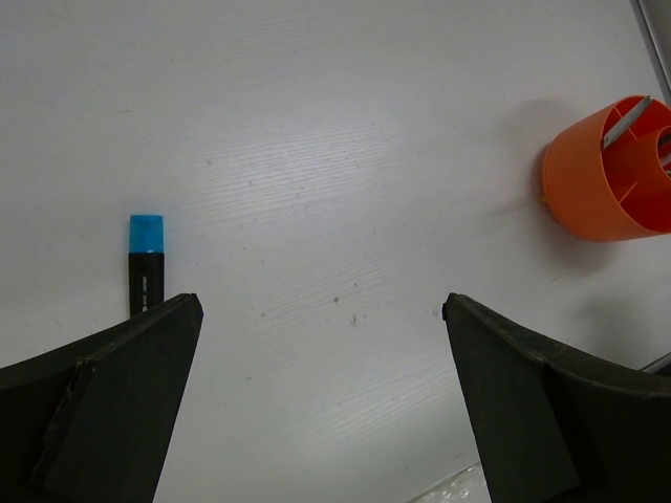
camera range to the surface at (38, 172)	0.33 m.
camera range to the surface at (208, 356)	0.35 m.
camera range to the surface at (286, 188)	0.39 m.
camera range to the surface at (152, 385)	0.11 m.
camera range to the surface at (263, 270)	0.37 m.
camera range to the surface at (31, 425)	0.07 m.
